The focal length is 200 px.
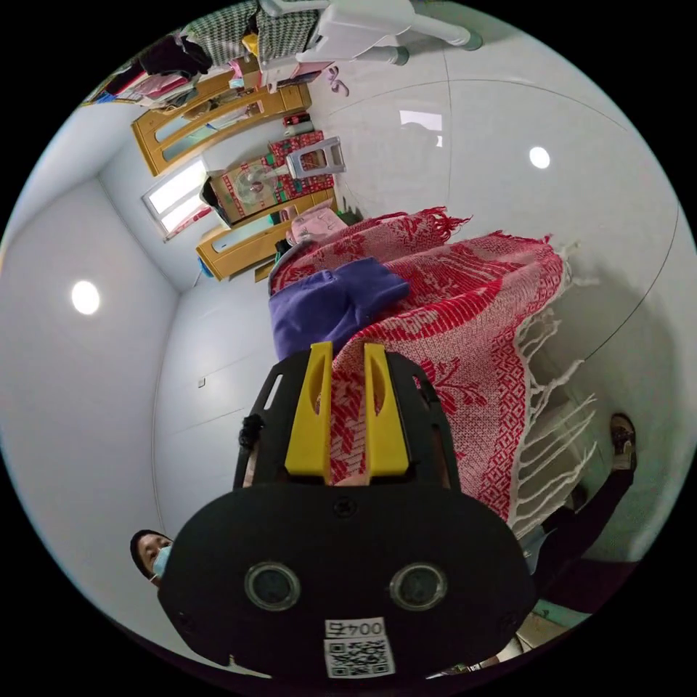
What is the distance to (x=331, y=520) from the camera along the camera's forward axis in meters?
0.041

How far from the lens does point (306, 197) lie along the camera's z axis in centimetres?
204.9

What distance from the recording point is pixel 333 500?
4.6cm

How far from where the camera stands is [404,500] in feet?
0.148

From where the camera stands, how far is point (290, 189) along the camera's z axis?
6.311 ft

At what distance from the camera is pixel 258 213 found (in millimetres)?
2003
